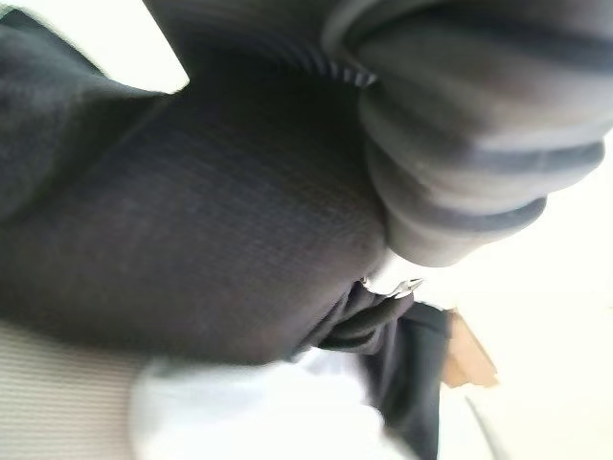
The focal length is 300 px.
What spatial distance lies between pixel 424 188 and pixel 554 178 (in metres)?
0.031

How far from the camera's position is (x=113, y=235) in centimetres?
9.7

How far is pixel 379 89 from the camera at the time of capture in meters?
0.074

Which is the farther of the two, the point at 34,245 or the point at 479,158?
the point at 34,245

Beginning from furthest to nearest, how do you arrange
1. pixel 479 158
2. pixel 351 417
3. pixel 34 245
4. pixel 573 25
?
pixel 351 417 > pixel 34 245 > pixel 479 158 > pixel 573 25

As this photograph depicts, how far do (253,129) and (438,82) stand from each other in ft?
0.165

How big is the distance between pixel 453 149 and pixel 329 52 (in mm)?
37

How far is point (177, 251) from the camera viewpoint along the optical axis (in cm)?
10.3

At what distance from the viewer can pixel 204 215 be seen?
0.100 metres

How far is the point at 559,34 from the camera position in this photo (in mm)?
44

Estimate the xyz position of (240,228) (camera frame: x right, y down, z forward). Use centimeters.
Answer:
(-2.5, -0.7, 10.4)

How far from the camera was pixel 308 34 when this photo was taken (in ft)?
0.215

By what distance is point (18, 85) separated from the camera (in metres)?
0.084

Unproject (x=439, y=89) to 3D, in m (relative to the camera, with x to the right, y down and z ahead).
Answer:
(0.027, -0.034, 0.063)

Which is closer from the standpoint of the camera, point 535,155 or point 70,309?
point 535,155

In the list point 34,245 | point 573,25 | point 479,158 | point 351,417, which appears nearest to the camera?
point 573,25

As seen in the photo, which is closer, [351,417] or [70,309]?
[70,309]

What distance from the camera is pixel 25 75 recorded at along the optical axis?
0.287 ft

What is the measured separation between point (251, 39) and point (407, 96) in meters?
0.038

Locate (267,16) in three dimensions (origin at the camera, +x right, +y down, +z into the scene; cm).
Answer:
(-0.9, -4.8, 6.1)

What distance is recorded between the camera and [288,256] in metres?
0.108

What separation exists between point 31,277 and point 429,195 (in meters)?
0.133

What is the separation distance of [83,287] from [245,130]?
0.080 metres
